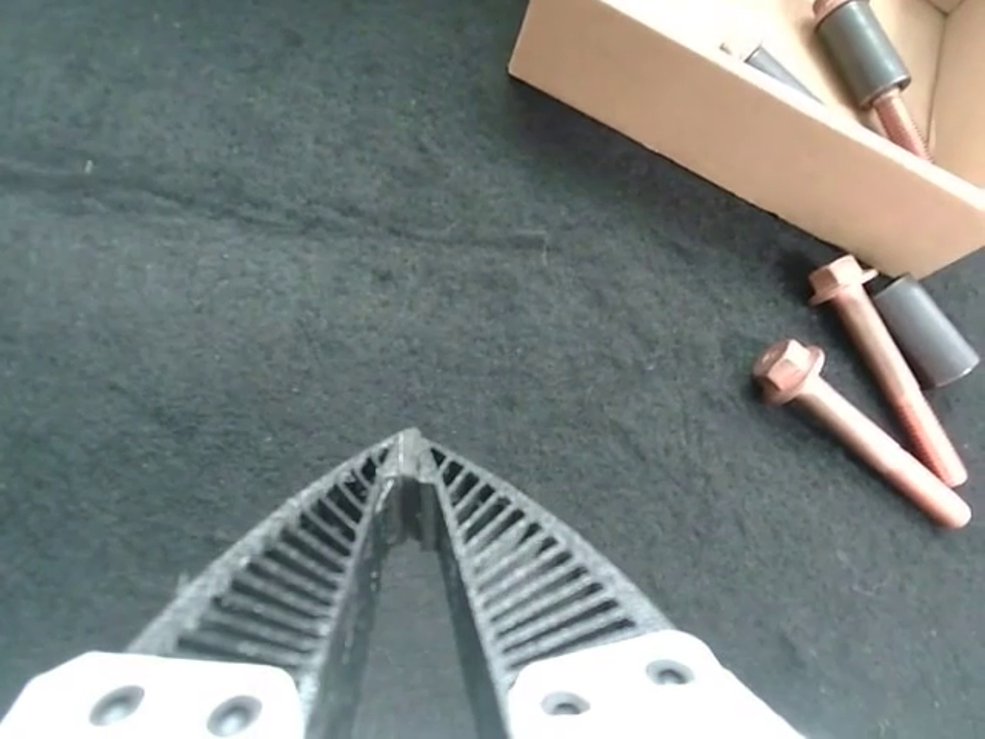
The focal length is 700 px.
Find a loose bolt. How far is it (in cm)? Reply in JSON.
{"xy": [862, 436], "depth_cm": 19.2}
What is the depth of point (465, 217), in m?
0.190
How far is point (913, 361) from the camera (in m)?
0.197
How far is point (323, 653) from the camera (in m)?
0.083
